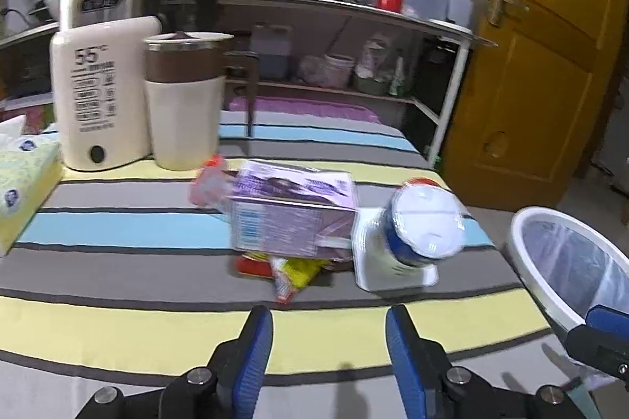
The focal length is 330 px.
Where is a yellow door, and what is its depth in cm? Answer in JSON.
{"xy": [541, 58], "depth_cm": 98.1}
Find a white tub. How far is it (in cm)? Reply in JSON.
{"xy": [422, 237], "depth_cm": 17.8}
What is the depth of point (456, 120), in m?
1.161
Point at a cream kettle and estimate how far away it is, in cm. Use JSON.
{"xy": [97, 96], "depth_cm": 24.4}
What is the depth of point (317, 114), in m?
1.079
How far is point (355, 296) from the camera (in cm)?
21.7
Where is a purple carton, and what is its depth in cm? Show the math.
Position in the image: (290, 218)
Endpoints: (230, 204), (353, 219)
Span in pixels = sqrt((353 - 230)^2 + (219 - 204)^2) = 124 px
Real span ≈ 6.8 cm
Distance from the camera = focal length * real span / span in pixels = 330 * 6.8 / 124 = 18.1 cm
